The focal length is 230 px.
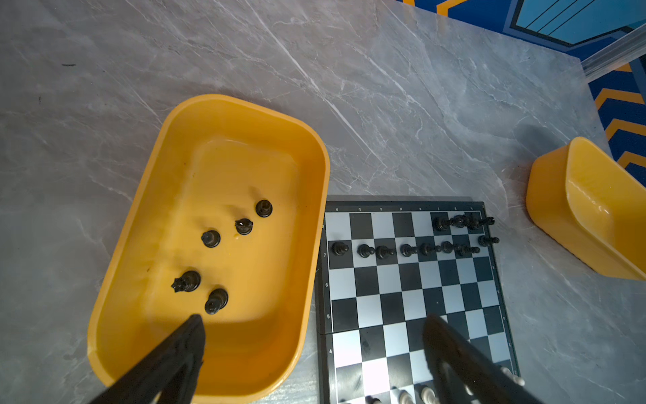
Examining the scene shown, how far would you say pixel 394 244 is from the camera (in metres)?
0.300

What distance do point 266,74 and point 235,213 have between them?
0.193 metres

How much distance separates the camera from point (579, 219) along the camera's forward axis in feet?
1.110

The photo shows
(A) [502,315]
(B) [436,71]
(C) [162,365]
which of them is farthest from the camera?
(B) [436,71]

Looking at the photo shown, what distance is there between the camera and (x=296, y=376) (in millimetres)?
250

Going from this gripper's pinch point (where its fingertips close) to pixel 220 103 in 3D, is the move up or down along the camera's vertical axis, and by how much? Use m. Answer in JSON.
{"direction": "up", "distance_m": 0.141}

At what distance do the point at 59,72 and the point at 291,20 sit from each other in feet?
0.981

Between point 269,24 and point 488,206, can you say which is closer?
point 269,24

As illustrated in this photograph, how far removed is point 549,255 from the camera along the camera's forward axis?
0.398 meters

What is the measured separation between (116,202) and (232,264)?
13.6 cm

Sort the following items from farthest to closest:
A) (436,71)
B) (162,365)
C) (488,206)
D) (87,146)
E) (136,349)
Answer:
(436,71)
(488,206)
(87,146)
(136,349)
(162,365)

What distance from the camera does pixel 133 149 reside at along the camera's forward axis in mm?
256

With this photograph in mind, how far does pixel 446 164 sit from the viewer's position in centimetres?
37.9

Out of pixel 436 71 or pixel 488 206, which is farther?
pixel 436 71

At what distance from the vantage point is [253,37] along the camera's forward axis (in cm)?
33.1

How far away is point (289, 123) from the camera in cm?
24.5

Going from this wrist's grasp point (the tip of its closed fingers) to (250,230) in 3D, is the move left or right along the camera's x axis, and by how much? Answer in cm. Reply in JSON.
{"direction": "left", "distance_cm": 7.4}

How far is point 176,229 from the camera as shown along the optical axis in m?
0.246

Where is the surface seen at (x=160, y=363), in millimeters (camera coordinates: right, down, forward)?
(-47, 47, 69)

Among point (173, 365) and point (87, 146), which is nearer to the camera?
point (173, 365)

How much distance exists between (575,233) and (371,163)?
34.2 centimetres

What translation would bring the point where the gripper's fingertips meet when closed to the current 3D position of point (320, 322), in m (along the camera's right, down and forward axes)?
(0.006, 0.081, 0.163)

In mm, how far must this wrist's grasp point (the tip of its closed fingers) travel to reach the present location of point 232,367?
169

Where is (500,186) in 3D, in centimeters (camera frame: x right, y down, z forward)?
(33.0, -1.9, 40.2)

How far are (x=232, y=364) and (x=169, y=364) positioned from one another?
0.177 metres

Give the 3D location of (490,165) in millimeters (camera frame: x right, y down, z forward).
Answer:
(317, -55, 408)

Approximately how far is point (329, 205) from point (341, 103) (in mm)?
159
